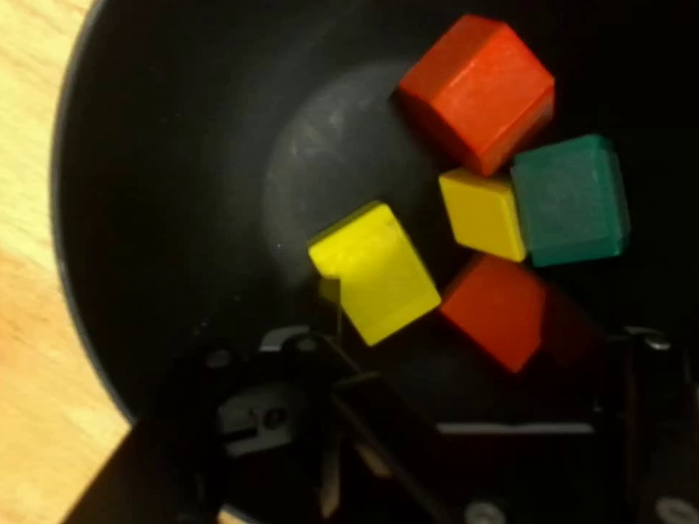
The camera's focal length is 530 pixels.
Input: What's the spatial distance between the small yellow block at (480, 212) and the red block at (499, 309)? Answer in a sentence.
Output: The real-world distance between the small yellow block at (480, 212) and the red block at (499, 309) is approximately 3.3 cm.
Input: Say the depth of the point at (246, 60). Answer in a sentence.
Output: From where the picture was taken, the point at (246, 60) is about 14.8 cm away.
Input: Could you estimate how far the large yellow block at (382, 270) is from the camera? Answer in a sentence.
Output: The large yellow block at (382, 270) lies at roughly 16.3 cm from the camera.
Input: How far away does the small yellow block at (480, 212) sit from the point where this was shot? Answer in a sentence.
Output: The distance from the camera to the small yellow block at (480, 212) is 16.2 cm.
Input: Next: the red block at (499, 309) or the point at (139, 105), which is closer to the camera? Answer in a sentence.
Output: Between the red block at (499, 309) and the point at (139, 105), the lens is nearest to the point at (139, 105).
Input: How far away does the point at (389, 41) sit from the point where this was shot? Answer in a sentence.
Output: The estimated depth of the point at (389, 41) from the camera is 16.6 cm.
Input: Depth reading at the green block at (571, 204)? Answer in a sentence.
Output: From where the picture was taken, the green block at (571, 204) is about 15.1 cm away.
